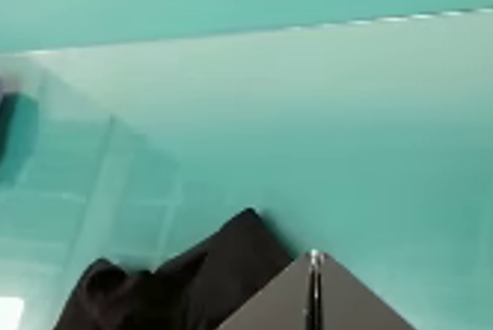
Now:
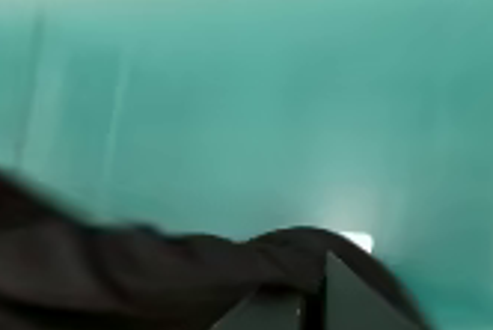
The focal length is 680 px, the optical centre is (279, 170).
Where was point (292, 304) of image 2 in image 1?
on the gripper
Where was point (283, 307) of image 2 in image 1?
on the gripper
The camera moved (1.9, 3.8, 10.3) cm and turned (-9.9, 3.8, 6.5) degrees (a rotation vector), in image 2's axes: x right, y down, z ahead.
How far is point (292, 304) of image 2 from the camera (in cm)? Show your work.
Match in image 1: it moves with the camera, so can't triangulate
Depth by eye ≈ 13.4 cm
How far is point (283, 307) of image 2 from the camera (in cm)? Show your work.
Match in image 1: it moves with the camera, so can't triangulate
Depth by eye ≈ 13.2 cm
